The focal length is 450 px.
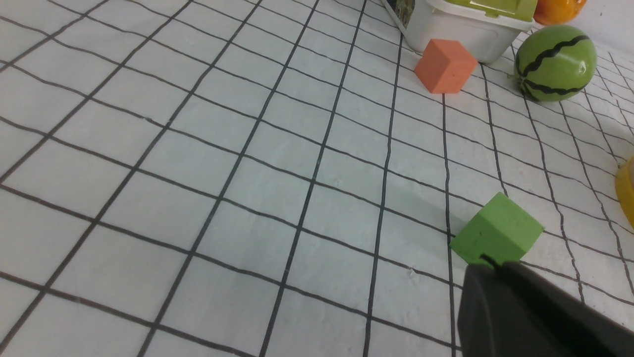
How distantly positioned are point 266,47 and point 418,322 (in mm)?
258

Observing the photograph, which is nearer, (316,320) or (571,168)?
(316,320)

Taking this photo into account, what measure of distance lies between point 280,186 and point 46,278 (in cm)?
13.1

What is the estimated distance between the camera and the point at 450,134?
15.34 inches

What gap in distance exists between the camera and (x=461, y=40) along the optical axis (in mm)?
460

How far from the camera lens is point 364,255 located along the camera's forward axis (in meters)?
0.264

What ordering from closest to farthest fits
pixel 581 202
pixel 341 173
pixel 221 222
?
pixel 221 222, pixel 341 173, pixel 581 202

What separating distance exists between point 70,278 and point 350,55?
31.6cm

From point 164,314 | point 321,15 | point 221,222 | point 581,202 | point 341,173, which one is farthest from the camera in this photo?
point 321,15

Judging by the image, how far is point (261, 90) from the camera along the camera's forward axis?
0.340m

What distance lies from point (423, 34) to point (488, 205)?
0.798 feet

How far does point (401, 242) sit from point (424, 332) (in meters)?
0.059

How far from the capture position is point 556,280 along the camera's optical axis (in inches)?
12.01

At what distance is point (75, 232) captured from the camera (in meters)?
0.213

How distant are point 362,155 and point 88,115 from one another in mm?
180

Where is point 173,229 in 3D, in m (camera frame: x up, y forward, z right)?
(-0.024, 0.231, -0.076)

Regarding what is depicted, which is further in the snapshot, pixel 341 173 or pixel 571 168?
pixel 571 168

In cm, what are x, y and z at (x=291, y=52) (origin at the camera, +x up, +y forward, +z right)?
(11.6, 39.4, -2.5)

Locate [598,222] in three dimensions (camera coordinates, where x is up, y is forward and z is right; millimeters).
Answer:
(-32, 374, 231)

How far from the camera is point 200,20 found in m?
0.380

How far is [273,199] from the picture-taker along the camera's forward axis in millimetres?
269

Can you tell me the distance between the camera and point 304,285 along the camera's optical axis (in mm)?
235

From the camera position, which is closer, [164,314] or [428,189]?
[164,314]
